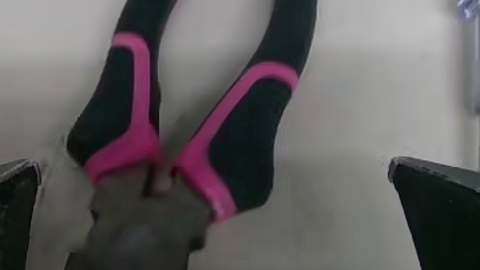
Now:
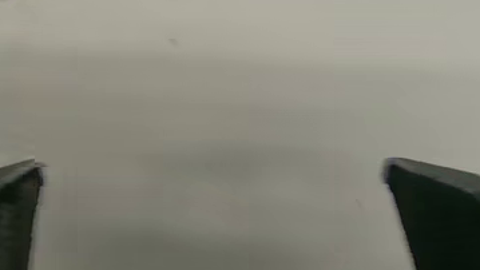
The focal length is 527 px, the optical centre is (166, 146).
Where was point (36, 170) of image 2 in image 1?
on the gripper
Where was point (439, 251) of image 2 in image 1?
on the gripper
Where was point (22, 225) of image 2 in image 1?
on the gripper
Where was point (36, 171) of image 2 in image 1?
on the gripper
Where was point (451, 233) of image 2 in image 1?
on the gripper
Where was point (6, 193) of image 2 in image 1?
on the gripper
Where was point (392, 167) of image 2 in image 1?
on the gripper
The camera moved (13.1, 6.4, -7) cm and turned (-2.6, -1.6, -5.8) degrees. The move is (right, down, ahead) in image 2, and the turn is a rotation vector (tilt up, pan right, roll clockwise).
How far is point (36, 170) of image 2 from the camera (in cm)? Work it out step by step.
Match in image 1: it moves with the camera, so can't triangulate
Depth by eye ≈ 9.7 cm
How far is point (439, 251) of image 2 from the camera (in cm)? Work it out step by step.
Match in image 1: it moves with the camera, so can't triangulate
Depth by eye ≈ 8.2 cm
